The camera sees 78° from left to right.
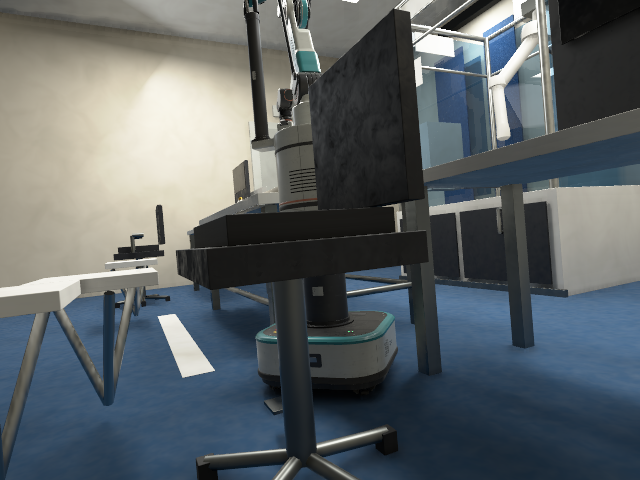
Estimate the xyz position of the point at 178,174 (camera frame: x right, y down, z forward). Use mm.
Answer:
(-1988, -920, 5587)

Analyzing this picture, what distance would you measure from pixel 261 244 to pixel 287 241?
7.1 centimetres

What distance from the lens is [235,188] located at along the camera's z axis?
4.632 m

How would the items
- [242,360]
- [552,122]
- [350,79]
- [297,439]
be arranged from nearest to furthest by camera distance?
[297,439]
[350,79]
[242,360]
[552,122]

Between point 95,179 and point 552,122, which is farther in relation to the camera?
point 95,179

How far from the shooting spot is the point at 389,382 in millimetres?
1381

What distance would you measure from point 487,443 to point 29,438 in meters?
1.281

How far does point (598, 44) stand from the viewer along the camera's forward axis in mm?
1241

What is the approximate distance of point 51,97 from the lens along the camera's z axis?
4.967 meters

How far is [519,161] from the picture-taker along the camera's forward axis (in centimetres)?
102.2

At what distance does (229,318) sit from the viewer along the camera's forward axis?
2.817m

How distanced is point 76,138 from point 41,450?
195.96 inches

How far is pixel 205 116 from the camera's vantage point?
5.769m

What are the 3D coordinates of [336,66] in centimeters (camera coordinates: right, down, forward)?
(4.0, -41.6, 95.4)

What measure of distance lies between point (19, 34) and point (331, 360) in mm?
5903

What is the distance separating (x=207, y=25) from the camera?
5.419 metres

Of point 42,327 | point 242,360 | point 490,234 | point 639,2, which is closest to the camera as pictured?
point 42,327

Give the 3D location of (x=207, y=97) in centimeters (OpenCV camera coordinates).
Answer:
(-163.7, -207.4, 578.9)

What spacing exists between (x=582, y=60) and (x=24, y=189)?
5669 millimetres

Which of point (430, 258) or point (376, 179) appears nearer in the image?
point (376, 179)

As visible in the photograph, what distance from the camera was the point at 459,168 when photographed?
118.2 cm

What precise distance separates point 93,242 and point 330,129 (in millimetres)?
5065

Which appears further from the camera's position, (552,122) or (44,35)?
(44,35)
